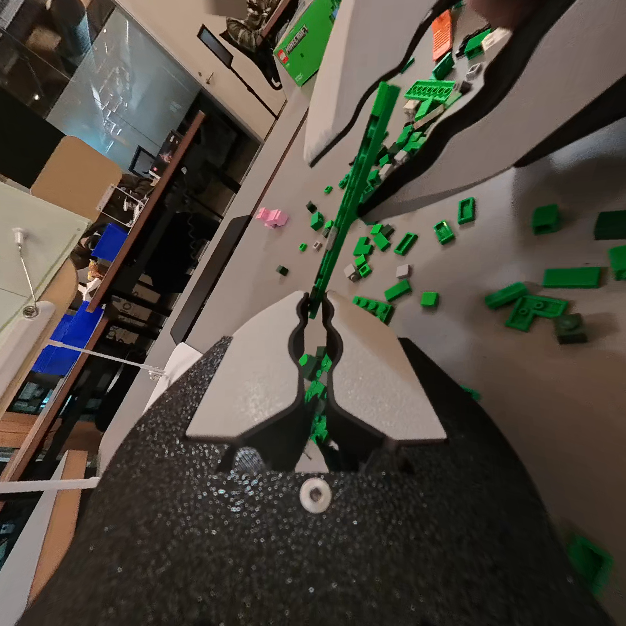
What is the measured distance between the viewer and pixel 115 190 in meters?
1.369

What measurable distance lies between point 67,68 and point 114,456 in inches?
169.98

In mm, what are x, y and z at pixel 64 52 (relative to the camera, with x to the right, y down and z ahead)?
(-2460, -2579, 2599)

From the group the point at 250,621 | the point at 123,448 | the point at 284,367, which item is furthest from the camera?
the point at 284,367

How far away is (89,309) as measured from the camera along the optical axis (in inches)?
51.51

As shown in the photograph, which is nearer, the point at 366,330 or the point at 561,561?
the point at 561,561

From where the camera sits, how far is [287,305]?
113mm

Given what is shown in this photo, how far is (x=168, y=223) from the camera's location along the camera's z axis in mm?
1440

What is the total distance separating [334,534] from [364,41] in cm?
12.1

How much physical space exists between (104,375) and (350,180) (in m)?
2.426

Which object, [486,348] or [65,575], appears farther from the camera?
[486,348]

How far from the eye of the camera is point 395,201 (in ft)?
0.344

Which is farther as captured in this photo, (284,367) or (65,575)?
(284,367)

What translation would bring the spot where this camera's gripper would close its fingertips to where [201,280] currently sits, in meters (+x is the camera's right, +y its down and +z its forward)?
(-0.210, -0.051, 0.350)

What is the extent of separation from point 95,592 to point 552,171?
20.9cm

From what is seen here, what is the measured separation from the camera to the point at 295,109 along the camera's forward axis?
527mm

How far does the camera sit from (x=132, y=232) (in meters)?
1.343

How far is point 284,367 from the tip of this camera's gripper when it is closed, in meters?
0.067

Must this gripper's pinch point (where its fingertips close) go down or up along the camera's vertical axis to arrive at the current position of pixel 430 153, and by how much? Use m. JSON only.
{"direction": "up", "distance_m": 0.050}

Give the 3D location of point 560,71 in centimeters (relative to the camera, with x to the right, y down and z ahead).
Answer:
(7.0, -6.8, 7.4)

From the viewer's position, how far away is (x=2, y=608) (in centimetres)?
34.6

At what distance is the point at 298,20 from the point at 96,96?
3.713m

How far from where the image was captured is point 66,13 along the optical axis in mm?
2550

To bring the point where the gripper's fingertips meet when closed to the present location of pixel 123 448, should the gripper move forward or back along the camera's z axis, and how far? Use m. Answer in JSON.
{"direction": "back", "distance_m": 0.083}

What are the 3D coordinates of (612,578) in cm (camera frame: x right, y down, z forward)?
(8.4, 7.4, 7.3)

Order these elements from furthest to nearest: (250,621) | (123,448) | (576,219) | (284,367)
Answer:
(576,219) > (284,367) > (123,448) > (250,621)

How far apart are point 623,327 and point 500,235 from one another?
64 millimetres
